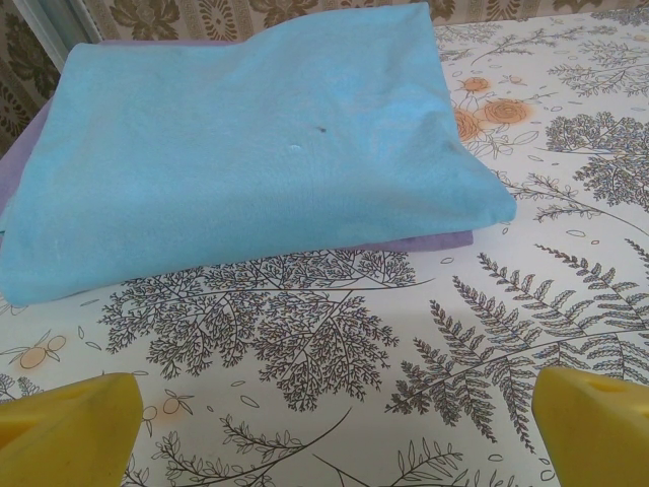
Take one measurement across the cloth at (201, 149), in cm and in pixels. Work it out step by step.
Physical size ≈ 23.7 cm
Edges: (22, 179), (450, 108)
Apparent size = √((450 − 22)² + (179 − 108)²) = 434 px
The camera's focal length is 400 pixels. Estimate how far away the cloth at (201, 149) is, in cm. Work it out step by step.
Distance = focal length × physical size / apparent size = 400 × 23.7 / 434 = 21.8 cm
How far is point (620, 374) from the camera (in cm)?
15.3
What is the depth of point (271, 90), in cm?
23.1
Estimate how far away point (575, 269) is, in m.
0.18
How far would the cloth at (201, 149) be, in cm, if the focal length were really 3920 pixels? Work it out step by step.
Distance = focal length × physical size / apparent size = 3920 × 23.7 / 434 = 214.1 cm
